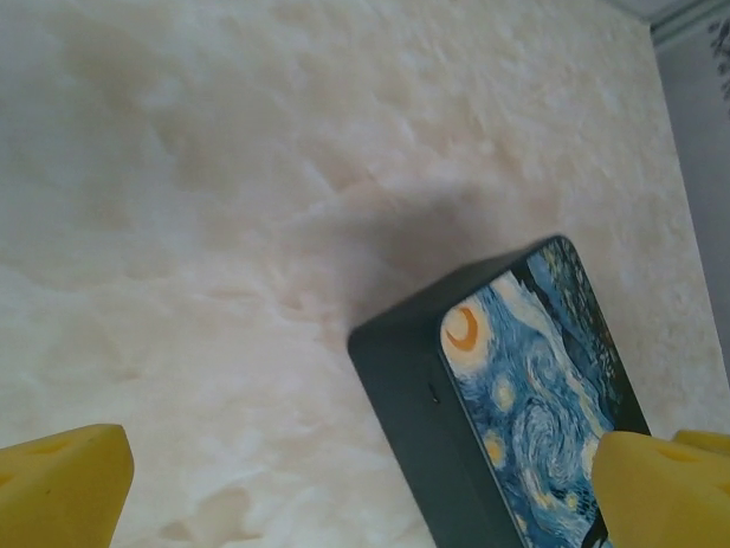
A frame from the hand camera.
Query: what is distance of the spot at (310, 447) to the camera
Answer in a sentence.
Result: The spot at (310, 447) appears at a camera distance of 23.6 centimetres.
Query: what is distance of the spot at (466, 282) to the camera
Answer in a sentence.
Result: The spot at (466, 282) appears at a camera distance of 23.8 centimetres.
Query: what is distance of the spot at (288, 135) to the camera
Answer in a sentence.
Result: The spot at (288, 135) appears at a camera distance of 26.5 centimetres.
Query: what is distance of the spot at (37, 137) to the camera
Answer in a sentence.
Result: The spot at (37, 137) appears at a camera distance of 19.4 centimetres.
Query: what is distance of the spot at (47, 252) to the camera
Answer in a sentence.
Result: The spot at (47, 252) appears at a camera distance of 18.9 centimetres.
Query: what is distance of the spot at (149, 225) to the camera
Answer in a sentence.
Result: The spot at (149, 225) appears at a camera distance of 21.3 centimetres.
